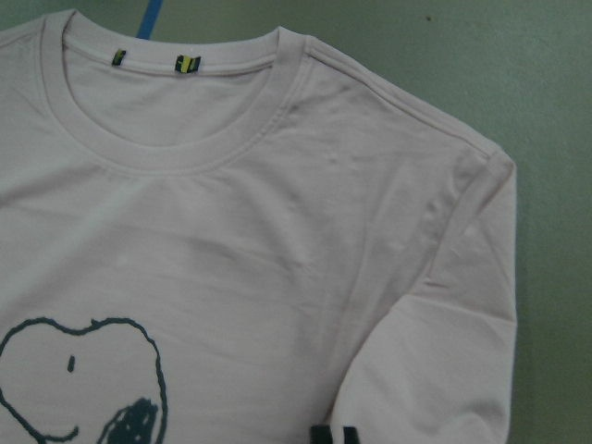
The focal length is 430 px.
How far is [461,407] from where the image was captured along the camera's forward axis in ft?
0.688

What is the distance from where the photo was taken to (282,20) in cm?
28.2

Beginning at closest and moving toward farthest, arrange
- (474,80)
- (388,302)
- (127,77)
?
(388,302), (474,80), (127,77)

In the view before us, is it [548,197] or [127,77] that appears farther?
[127,77]

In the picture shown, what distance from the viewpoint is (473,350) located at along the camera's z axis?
8.56 inches

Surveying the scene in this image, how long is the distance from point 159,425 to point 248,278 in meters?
0.091

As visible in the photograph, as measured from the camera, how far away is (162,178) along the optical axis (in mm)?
265

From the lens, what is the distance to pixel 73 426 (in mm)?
236

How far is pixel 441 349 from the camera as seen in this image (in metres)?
0.219

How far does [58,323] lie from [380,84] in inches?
9.43

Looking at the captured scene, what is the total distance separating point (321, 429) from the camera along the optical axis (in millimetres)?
150

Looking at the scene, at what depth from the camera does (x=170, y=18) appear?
0.295 m

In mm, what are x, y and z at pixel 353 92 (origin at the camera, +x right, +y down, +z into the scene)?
(35, -79, 262)

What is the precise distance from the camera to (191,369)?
0.234 meters

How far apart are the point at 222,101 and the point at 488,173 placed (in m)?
0.166

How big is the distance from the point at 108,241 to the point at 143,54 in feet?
0.425

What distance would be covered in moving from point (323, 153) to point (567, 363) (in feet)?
0.552

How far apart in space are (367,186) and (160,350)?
0.490 ft

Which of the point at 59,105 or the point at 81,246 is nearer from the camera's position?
the point at 81,246

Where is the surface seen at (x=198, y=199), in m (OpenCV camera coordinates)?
(-0.060, -0.013, 0.259)

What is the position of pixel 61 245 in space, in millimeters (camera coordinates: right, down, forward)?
(-145, 15, 264)

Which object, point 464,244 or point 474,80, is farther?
point 474,80

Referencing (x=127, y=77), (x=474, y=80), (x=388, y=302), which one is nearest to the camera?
(x=388, y=302)
